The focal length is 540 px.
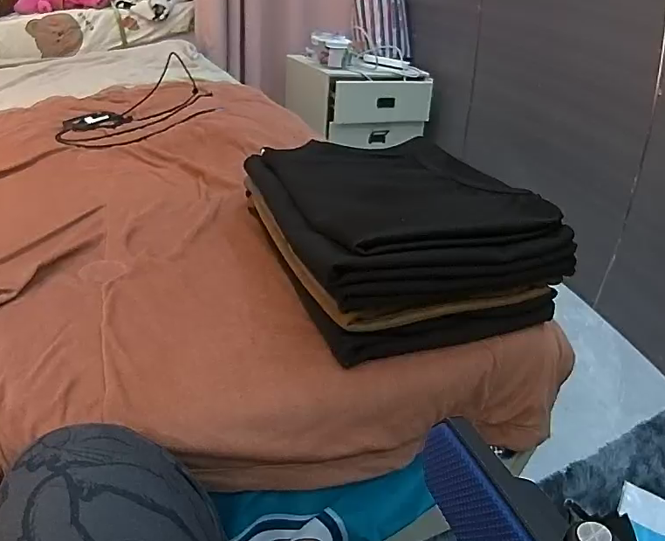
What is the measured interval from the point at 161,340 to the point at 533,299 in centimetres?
22.7

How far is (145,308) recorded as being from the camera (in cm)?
31.2

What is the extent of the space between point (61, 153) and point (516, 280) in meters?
0.488

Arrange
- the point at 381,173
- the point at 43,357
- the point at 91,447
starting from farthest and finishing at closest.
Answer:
the point at 381,173, the point at 43,357, the point at 91,447

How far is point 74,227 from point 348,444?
26.4 centimetres

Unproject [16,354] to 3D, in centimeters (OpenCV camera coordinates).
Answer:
(-17.2, 4.8, 26.3)

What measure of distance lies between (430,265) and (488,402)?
0.362 ft

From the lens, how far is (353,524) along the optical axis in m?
0.324

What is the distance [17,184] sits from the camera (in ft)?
1.518

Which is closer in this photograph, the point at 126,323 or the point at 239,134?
the point at 126,323

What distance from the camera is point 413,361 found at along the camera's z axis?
305mm

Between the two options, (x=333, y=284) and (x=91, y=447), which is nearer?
(x=91, y=447)

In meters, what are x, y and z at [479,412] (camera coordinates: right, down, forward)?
(0.096, 0.088, 0.333)

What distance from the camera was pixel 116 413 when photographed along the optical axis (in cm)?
24.1

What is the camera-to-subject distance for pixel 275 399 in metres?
0.270

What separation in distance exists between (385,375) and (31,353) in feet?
0.639

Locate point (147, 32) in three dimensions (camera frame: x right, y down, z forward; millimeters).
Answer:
(-464, -636, 1300)

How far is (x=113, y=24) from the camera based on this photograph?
1231 mm

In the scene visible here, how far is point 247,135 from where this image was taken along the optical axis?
0.594 meters

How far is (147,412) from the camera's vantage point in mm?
246

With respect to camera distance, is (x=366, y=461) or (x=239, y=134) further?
(x=239, y=134)

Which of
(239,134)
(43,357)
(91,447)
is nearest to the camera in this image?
(91,447)

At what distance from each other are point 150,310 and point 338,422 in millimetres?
129
